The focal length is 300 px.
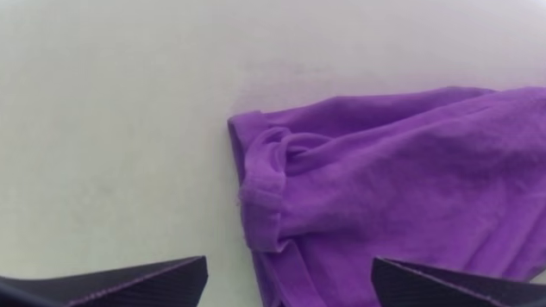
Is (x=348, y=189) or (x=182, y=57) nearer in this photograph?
(x=348, y=189)

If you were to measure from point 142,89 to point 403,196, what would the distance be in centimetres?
15.8

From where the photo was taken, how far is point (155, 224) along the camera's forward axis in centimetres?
15.4

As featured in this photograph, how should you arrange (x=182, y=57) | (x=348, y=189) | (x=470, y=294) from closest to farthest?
(x=470, y=294), (x=348, y=189), (x=182, y=57)

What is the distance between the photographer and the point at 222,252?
158 mm

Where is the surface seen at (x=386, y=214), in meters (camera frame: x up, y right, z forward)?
(-0.030, 0.058, 0.143)

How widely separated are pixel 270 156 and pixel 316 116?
0.04 m

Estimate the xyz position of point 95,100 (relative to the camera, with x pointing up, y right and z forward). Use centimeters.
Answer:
(3.5, -10.7, 15.6)

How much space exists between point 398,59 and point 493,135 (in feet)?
0.28

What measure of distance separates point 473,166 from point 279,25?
15.0 centimetres

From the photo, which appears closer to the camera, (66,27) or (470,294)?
(470,294)

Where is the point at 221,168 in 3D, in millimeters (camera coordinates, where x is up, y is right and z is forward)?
(-8, -29, 163)

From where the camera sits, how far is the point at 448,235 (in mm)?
146

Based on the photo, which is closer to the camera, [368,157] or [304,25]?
[368,157]

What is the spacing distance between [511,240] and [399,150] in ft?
0.35

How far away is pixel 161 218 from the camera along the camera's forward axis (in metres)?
0.15

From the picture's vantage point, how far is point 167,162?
0.16 metres

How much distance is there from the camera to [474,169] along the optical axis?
0.503ft

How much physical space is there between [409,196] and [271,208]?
3.08 inches

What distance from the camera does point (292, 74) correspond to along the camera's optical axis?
17.6cm

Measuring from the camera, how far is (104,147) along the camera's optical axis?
0.505ft

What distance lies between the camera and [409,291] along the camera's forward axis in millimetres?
74

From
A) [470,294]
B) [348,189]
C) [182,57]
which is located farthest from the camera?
[182,57]
